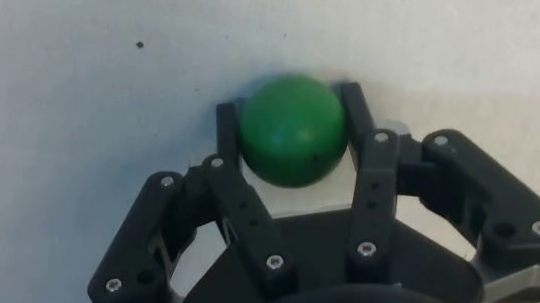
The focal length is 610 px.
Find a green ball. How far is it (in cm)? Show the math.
Location: (294, 130)
Opposite edges: (241, 136), (345, 126)
Apparent size = √((345 - 241)² + (136 - 126)²) = 104 px
Physical size ≈ 4.0 cm
Distance from the camera = focal length × physical size / apparent size = 610 × 4.0 / 104 = 23.5 cm
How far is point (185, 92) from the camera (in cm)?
25.7
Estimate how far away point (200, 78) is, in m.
0.253
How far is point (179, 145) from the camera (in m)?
0.274
